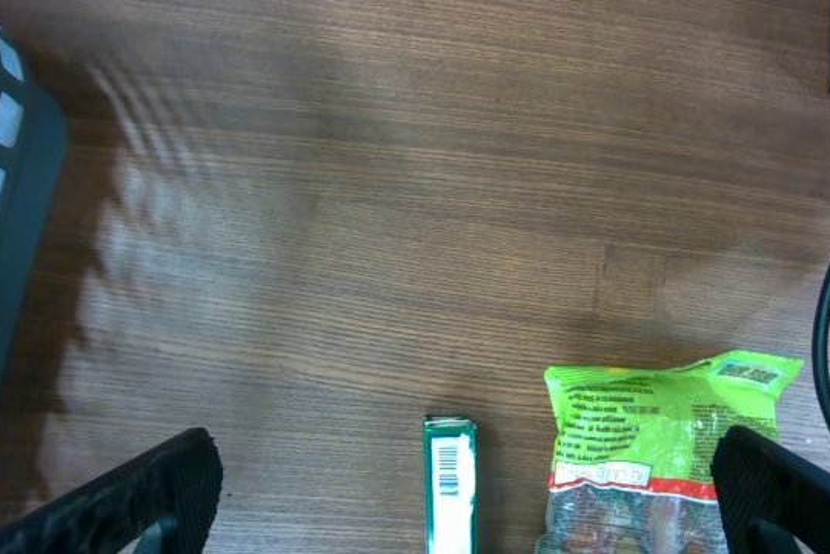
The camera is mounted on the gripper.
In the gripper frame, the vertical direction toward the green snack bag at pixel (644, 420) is down.
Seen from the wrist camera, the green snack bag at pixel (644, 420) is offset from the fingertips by 8.5 cm to the right.
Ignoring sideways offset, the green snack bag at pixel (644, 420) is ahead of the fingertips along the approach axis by 11.5 cm.
